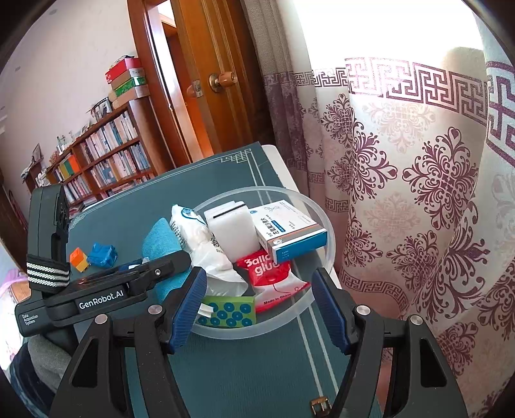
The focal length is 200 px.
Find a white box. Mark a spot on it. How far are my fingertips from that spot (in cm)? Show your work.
Where the fingertips would meet: at (260, 272), depth ~ 12.9 cm
White box: at (232, 231), depth ~ 21.1 cm
Ahead = object depth - fingertip depth = 21.1 - 12.9 = 8.2 cm
Right of the fingertips ~ -2.9 cm
Down from the fingertips ~ -2.1 cm
Straight-line distance = sqrt(ahead**2 + right**2 + down**2) = sqrt(8.2**2 + (-2.9)**2 + (-2.1)**2) = 8.9 cm
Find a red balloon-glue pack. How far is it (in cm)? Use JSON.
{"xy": [274, 277], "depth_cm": 18.9}
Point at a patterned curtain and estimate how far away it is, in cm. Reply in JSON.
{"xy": [418, 193], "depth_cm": 20.5}
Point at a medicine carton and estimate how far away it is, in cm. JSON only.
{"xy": [290, 231], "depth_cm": 20.3}
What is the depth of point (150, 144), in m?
1.137
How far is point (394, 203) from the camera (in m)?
0.231
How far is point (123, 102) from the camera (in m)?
0.923
